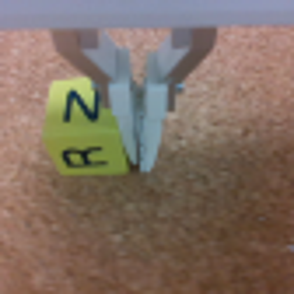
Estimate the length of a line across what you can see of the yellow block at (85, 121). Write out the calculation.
Actual span ≈ 4.4 cm
Edges: (85, 78), (85, 173)
Apparent span = 173 - 78 = 95 px
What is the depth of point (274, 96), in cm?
20.6
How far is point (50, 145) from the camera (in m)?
0.158
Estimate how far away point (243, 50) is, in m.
0.231
